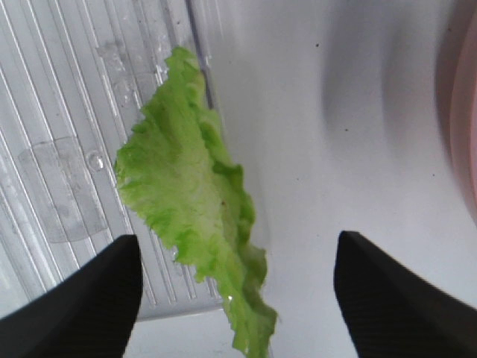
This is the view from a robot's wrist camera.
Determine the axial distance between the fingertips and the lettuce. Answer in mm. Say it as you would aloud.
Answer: Forty-nine millimetres.
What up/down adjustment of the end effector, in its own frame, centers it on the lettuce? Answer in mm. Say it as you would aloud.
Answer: Up eight millimetres.
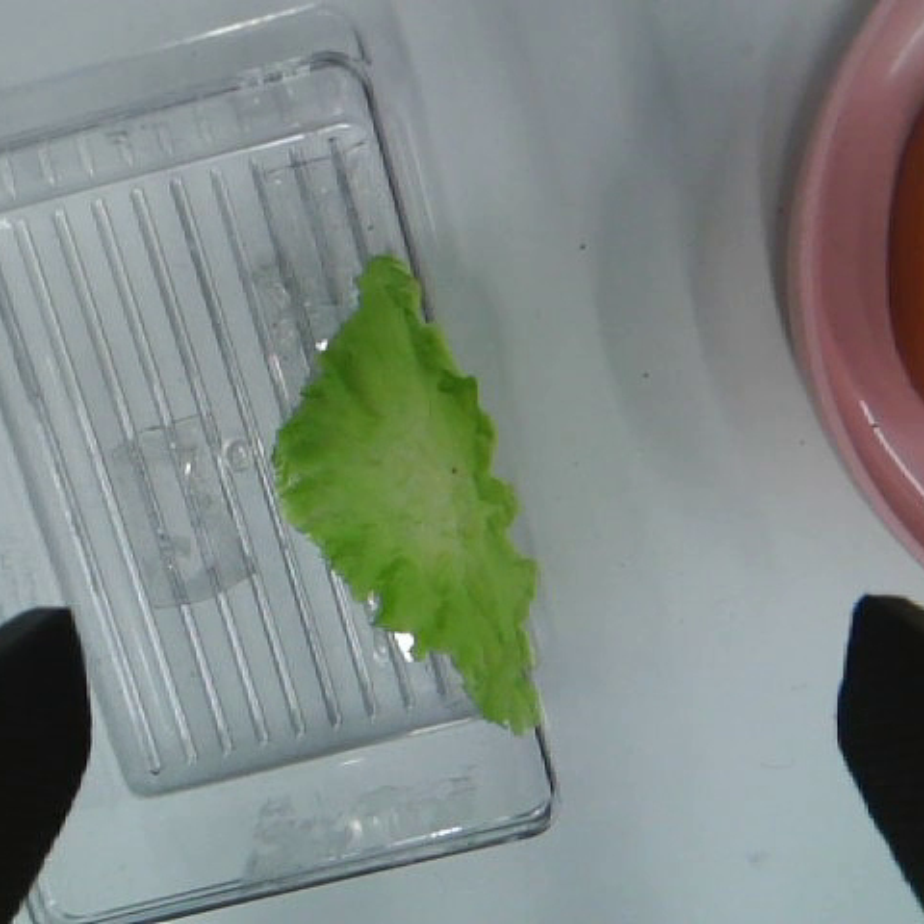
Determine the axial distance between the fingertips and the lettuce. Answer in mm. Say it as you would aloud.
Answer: One hundred thirty-three millimetres.
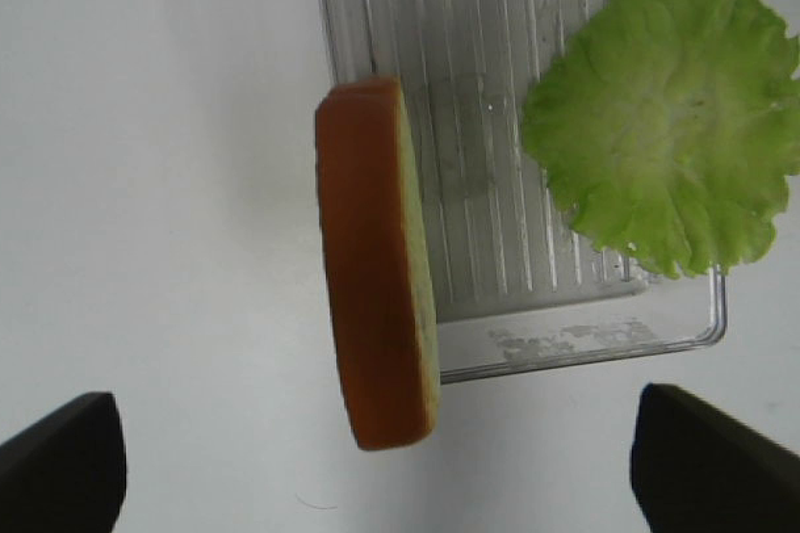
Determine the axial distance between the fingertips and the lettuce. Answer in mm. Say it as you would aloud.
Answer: One hundred fifty-one millimetres.
